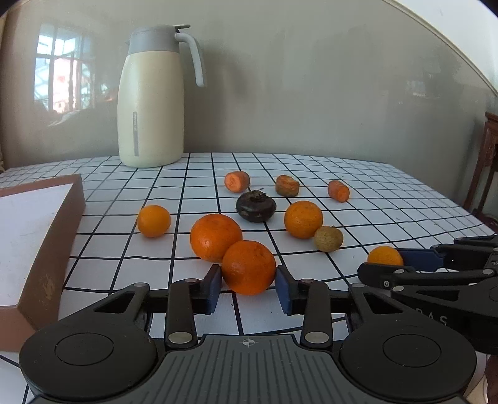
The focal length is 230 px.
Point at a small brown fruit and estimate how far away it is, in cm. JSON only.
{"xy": [328, 238], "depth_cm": 20.5}
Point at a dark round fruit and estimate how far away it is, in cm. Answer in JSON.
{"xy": [255, 206], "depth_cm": 24.7}
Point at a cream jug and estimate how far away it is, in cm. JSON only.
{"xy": [151, 99], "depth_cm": 33.7}
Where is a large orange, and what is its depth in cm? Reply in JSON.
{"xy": [248, 267], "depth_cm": 13.6}
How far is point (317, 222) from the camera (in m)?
0.22
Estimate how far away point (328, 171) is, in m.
0.46
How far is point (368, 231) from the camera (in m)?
0.26
